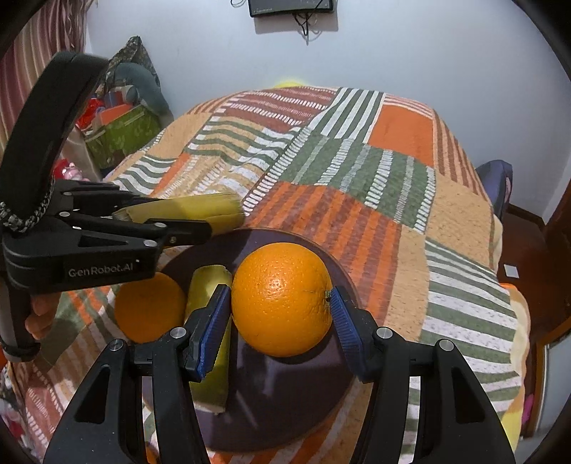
Q1. What depth would a depth sensor at the camera report for the surface at column 209, row 332?
A1. 7.7 centimeters.

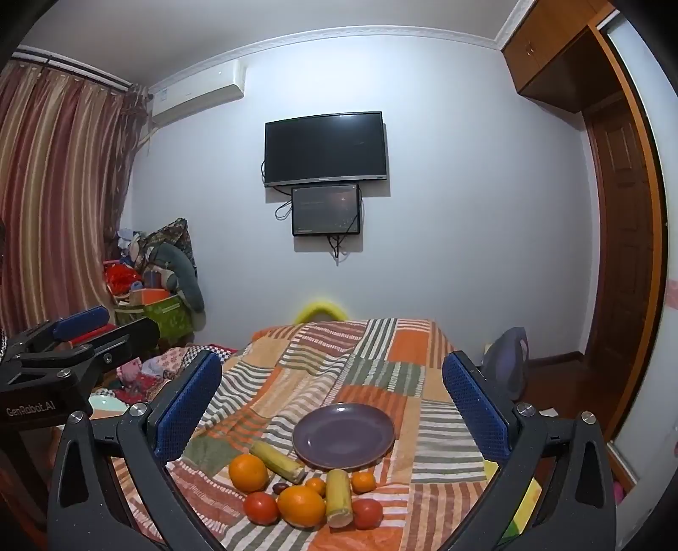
Q2. What depth would a depth sensor at the camera report for the surface at column 405, row 176?
A2. 140.7 centimeters.

